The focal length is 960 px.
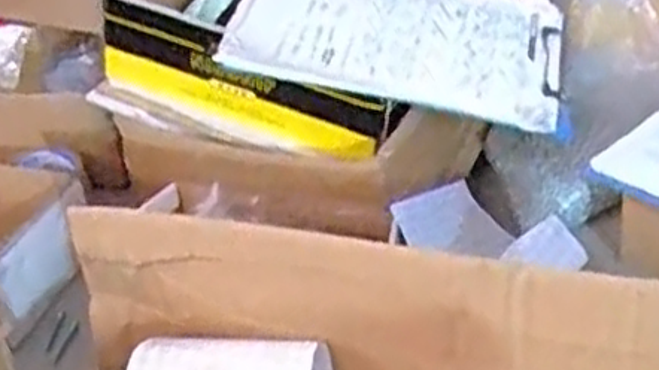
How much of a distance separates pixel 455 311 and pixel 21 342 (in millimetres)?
458

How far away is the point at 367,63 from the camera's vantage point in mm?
863

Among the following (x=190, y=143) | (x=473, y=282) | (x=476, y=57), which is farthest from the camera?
(x=190, y=143)

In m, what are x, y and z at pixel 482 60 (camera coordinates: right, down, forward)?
(0.142, -0.116, 0.893)

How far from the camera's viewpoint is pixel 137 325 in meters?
0.688

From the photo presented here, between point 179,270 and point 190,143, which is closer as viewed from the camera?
point 179,270

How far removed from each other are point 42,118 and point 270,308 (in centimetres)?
47.8

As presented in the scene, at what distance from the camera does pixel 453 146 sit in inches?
37.29

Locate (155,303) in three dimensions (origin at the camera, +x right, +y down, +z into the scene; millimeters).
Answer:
(-123, 84, 678)

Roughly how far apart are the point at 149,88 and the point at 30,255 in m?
0.207

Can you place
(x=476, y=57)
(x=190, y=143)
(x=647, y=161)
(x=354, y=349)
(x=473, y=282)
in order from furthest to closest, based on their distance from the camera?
(x=190, y=143) → (x=476, y=57) → (x=647, y=161) → (x=354, y=349) → (x=473, y=282)

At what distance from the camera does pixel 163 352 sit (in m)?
0.641

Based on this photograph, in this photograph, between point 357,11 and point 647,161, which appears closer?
point 647,161

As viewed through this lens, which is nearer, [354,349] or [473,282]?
[473,282]

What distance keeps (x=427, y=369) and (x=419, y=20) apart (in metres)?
0.413

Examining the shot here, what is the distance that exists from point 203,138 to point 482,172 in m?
0.295

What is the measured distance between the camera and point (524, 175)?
0.950 metres

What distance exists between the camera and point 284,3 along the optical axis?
3.013ft

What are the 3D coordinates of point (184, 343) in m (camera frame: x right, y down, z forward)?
(-0.098, 0.107, 0.647)

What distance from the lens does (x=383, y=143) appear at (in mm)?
870

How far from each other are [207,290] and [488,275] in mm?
201

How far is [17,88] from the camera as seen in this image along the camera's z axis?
99.9cm

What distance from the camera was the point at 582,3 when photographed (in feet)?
3.186
